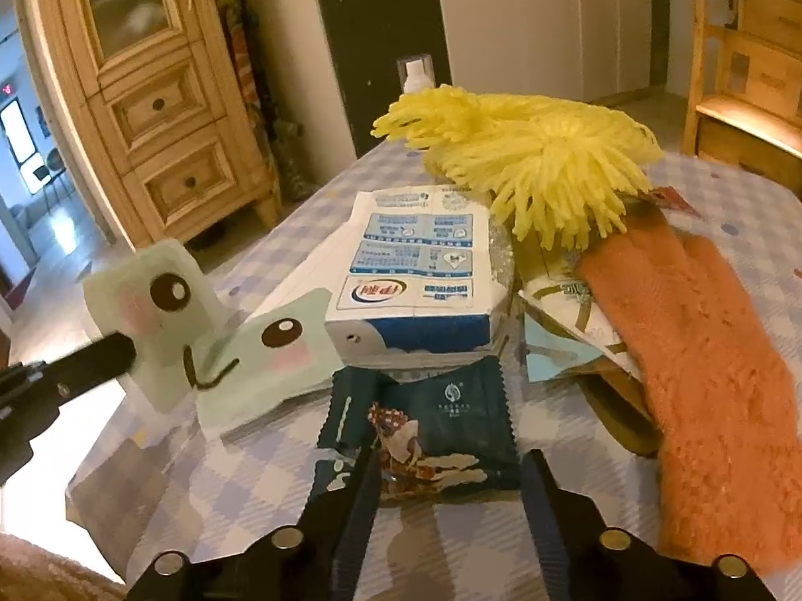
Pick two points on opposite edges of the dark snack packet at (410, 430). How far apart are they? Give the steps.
True span ≈ 6.9 cm
Opposite edges: (320, 437), (511, 423)
Span in the image = √((511 − 320)² + (437 − 423)²) = 192 px
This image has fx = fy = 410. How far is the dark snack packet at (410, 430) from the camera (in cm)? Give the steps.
Distance = focal length × true span ÷ span in the image = 410 × 6.9 ÷ 192 = 14.7 cm
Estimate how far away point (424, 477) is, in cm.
13.2
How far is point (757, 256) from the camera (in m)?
0.21
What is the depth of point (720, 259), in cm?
18.2
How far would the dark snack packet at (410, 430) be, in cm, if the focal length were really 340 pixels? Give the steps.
Distance = focal length × true span ÷ span in the image = 340 × 6.9 ÷ 192 = 12.2 cm
